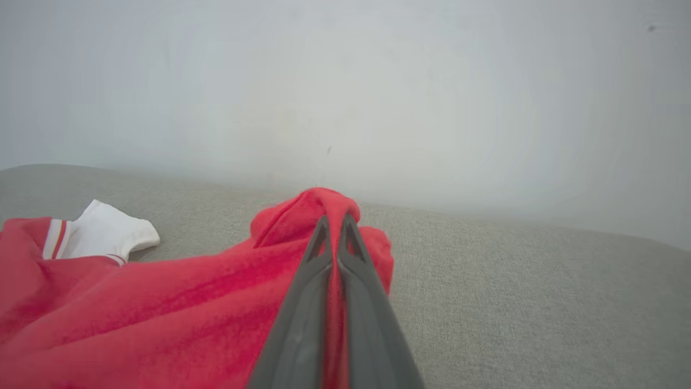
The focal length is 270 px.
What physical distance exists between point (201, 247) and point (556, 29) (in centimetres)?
46.7

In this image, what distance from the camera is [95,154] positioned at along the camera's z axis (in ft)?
1.853

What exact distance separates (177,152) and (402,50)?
0.450 metres

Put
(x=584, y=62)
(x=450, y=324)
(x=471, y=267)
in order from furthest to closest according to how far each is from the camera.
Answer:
(x=584, y=62) > (x=471, y=267) > (x=450, y=324)

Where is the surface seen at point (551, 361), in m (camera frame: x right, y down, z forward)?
(0.140, 0.100, 0.177)

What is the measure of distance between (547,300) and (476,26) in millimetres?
315

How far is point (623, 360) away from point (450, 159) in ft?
1.003

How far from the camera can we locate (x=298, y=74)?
388 mm

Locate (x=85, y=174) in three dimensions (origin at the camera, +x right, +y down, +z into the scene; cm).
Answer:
(-43.6, -6.8, 42.4)

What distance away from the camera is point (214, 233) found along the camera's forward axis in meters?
0.288

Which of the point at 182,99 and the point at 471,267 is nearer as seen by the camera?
the point at 471,267

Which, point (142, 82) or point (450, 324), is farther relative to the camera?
point (142, 82)

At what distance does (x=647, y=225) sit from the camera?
1.320 ft

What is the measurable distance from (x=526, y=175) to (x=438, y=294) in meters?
0.297

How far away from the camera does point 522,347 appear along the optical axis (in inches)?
7.28

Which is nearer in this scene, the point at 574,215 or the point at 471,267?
the point at 471,267

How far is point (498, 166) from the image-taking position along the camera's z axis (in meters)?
0.403

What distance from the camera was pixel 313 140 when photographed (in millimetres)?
443

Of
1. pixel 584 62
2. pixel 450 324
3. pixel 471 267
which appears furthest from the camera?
pixel 584 62

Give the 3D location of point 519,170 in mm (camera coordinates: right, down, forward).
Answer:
(262, -68, 401)

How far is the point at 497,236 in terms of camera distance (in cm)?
28.6

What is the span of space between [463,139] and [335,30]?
0.234 m

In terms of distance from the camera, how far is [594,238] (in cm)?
28.9
